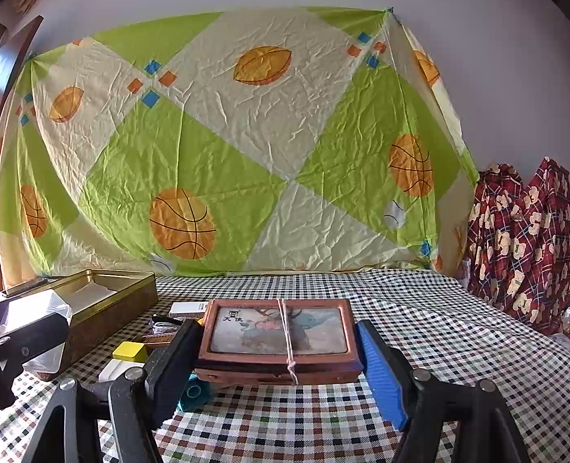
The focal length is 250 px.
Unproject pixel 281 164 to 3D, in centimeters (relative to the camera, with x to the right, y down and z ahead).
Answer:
(-0.6, -14.4, 52.3)

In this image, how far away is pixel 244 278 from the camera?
54.6cm

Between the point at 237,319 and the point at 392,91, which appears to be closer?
the point at 237,319

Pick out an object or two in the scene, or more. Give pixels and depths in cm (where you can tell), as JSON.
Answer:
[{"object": "framed box", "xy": [280, 339], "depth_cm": 9.9}, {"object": "table", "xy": [437, 343], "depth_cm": 24.4}, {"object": "checked cloth", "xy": [437, 322], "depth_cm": 29.4}, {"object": "pale wall", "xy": [518, 57]}]

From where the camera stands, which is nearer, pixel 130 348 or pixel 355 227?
pixel 130 348

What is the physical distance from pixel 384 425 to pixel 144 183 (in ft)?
1.920

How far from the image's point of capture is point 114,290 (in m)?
0.415

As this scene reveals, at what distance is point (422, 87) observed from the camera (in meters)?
0.544

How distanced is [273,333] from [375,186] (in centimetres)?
51.5

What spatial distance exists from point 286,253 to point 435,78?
0.640m

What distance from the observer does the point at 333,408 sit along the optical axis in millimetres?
161

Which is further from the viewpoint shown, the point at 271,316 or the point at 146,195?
the point at 146,195

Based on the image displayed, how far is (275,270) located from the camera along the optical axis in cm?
55.0

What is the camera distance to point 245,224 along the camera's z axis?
0.525 m

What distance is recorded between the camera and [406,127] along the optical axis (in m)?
0.541

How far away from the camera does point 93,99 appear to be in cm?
44.8

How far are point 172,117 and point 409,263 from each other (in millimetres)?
650

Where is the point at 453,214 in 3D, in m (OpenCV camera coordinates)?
(0.475, -0.059, 0.593)
